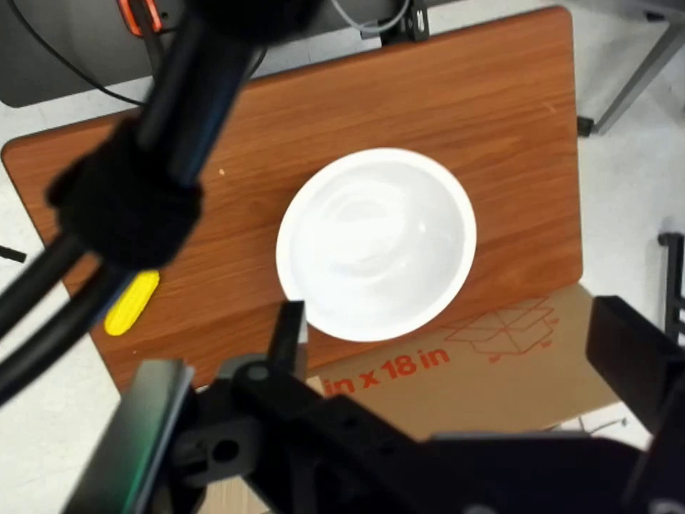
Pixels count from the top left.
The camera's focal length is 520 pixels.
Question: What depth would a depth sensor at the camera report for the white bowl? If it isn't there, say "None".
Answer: 58.6 cm

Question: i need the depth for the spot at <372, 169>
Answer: 52.7 cm

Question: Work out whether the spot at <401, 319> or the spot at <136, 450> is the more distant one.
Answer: the spot at <401, 319>

